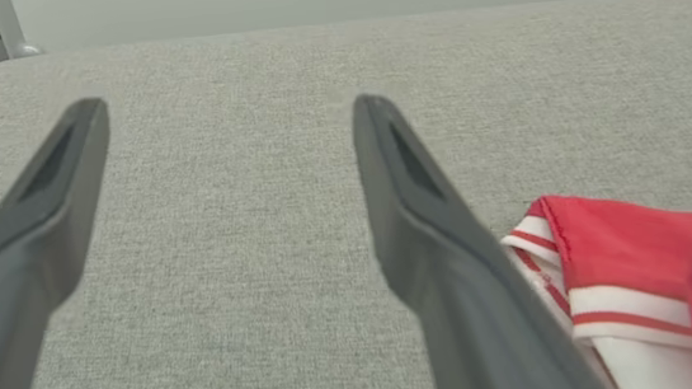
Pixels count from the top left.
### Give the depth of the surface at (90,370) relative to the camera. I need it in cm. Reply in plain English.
23.2 cm or so.

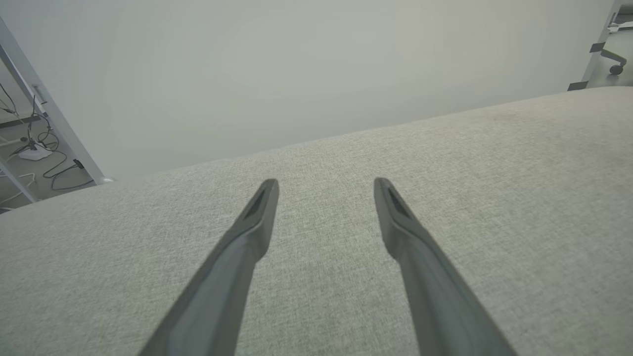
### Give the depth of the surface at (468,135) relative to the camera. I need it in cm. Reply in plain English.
26.1 cm or so.

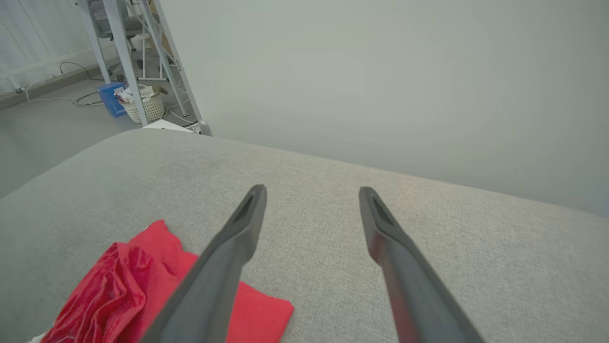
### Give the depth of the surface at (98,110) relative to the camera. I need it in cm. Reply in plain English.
178.0 cm or so.

